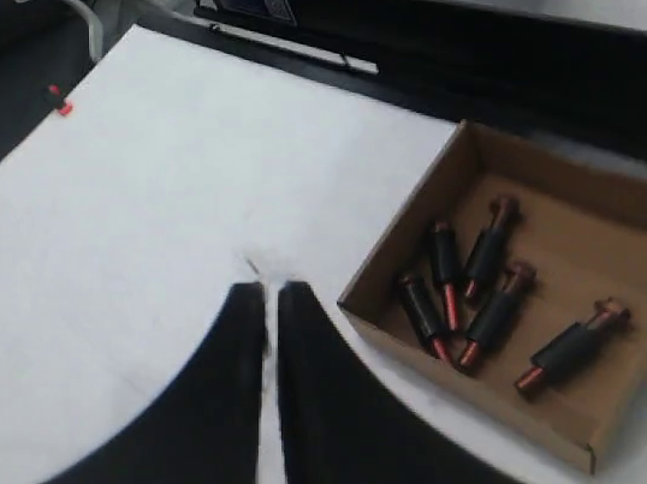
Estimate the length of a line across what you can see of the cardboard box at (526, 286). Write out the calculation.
Physical span ≈ 15.1 cm
Opposite edges: (460, 397), (598, 169)
Apparent span = √((598 − 460)² + (397 − 169)²) = 267 px
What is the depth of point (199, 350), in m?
0.090
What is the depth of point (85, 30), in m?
1.431
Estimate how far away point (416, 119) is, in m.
0.469
